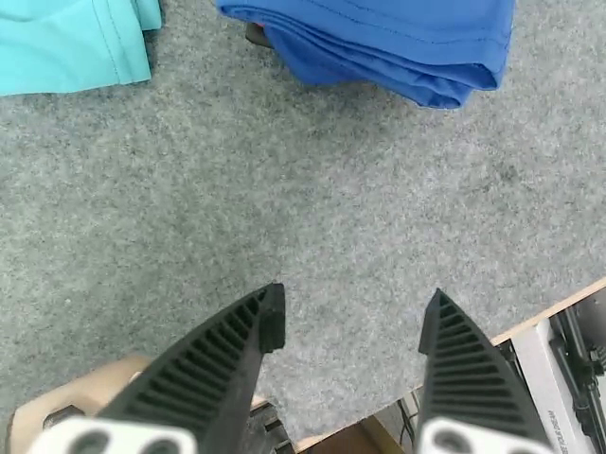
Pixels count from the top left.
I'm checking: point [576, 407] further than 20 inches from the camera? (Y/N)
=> Y
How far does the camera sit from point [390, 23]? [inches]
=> Maybe 8.1 inches.
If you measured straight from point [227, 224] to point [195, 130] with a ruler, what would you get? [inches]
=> It's about 2.2 inches.
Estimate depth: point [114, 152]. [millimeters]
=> That's 231 millimeters.
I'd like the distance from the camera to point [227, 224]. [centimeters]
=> Close to 24.6 centimeters.
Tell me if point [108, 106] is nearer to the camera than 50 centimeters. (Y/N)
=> Y
